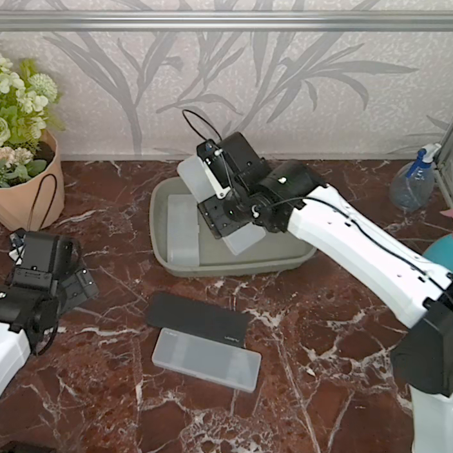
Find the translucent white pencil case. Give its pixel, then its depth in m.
(182, 229), 1.066 m
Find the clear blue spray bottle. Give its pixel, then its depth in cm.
(412, 189), 114.9 cm
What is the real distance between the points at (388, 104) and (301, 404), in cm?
73.0
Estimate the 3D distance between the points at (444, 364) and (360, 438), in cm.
40.6
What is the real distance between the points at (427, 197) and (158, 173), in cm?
65.0
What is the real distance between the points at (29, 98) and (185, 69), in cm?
35.7
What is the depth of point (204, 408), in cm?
84.0
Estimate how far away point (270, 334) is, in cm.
93.1
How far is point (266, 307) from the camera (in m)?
0.968
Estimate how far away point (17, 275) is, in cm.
61.2
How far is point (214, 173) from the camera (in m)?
0.661
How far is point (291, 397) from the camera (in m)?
0.854
